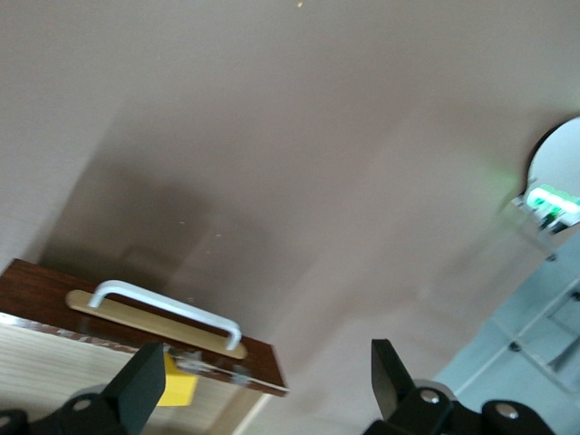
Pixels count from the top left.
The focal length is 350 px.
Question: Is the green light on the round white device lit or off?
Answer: Lit

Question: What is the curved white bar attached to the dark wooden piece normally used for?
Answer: Gripping to pull or lift

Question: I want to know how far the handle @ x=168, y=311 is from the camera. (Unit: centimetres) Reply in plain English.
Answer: About 40.9cm.

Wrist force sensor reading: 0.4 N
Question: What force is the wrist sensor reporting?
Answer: 0.4 N

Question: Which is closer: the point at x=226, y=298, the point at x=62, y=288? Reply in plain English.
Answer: Going with the point at x=62, y=288.

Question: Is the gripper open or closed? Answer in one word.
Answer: Open

